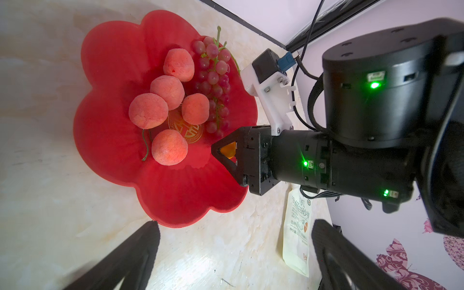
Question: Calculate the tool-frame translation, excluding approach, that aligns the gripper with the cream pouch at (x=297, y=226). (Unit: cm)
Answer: Move the gripper 16.4 centimeters to the right and 28.3 centimeters down.

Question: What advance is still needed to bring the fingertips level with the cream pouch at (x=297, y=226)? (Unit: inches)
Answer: Approximately 8.2 inches.

